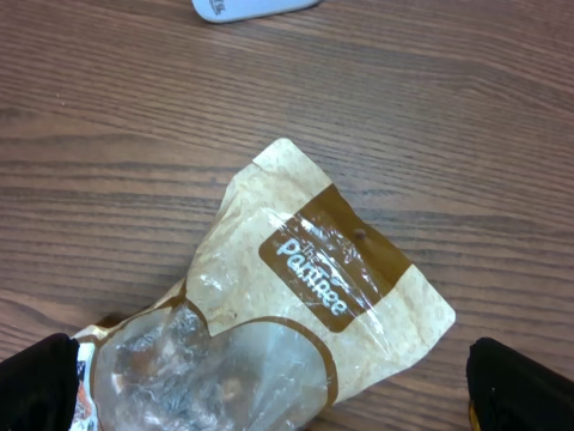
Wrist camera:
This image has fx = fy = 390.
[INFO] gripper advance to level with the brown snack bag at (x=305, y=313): 109 millimetres
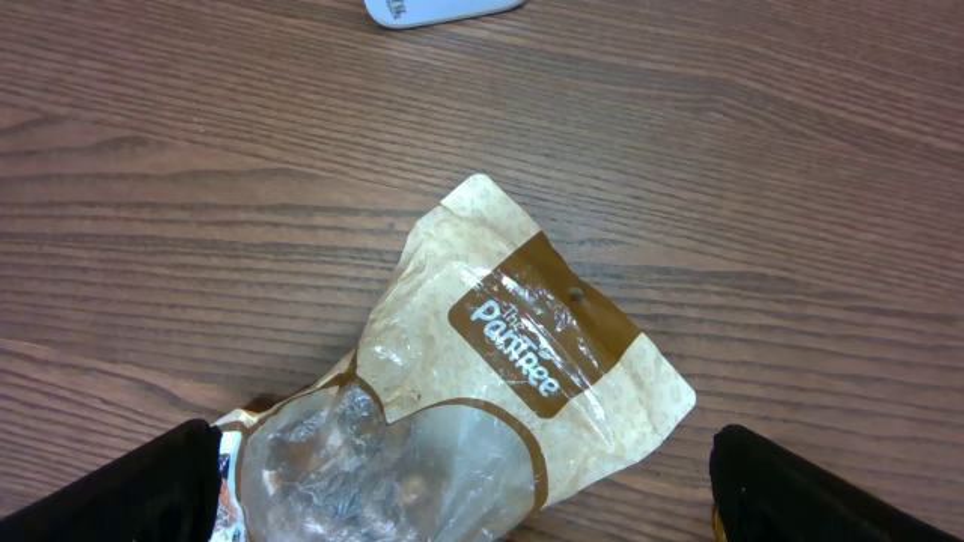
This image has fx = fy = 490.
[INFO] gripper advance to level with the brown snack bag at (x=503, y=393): 109 millimetres
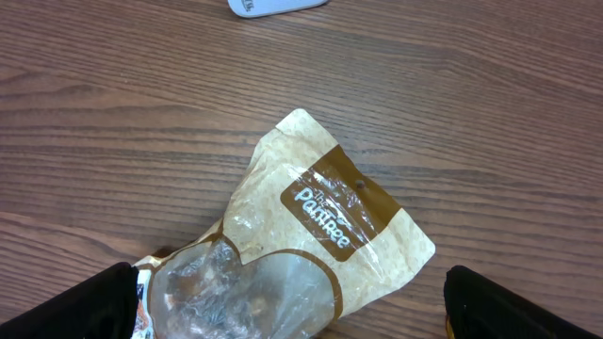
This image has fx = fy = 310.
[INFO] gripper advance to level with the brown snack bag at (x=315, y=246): 109 millimetres
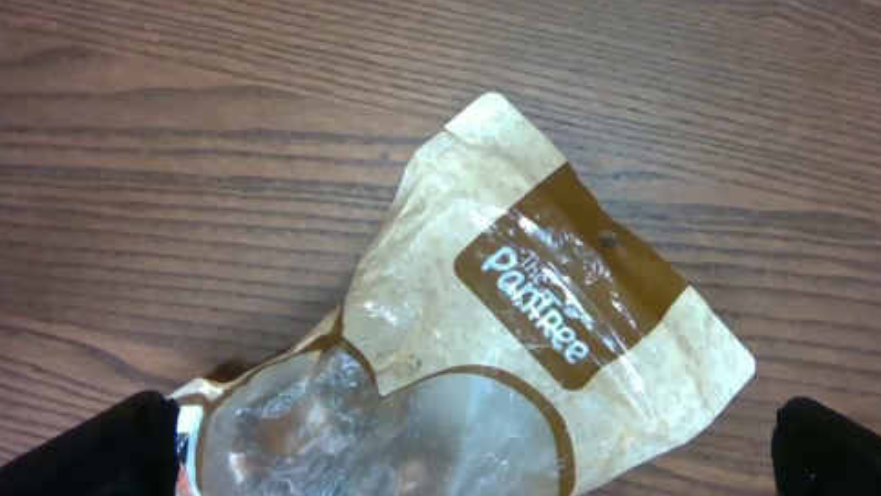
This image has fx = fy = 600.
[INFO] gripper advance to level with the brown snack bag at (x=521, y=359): 109 millimetres
